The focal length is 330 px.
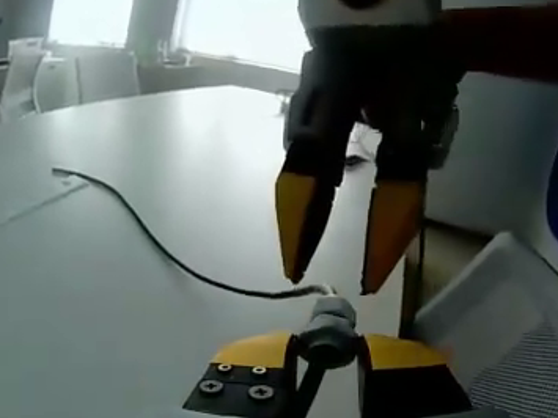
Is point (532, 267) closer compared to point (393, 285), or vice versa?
point (532, 267)

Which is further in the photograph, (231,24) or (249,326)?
(231,24)

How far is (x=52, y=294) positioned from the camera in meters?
0.316

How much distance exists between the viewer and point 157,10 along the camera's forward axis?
8.874 ft

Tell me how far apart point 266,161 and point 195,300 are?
0.532 meters

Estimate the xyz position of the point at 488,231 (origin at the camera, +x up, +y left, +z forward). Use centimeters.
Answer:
(-19.9, -157.5, 216.8)

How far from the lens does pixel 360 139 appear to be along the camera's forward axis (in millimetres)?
1296

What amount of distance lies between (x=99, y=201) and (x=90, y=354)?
0.320 metres

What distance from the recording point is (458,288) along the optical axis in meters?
0.334

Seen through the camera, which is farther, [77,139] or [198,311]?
[77,139]

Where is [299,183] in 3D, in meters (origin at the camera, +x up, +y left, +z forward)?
(0.012, -0.009, 0.154)

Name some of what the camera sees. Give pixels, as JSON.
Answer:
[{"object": "white mesh chair", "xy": [533, 355]}]

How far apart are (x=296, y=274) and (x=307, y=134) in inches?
2.73

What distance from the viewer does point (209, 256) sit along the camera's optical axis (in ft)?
1.478

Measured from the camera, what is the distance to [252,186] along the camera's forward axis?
68.9 cm

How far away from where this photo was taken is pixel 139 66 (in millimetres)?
2190

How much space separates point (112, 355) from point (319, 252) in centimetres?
33.4

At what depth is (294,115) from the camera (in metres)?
0.173
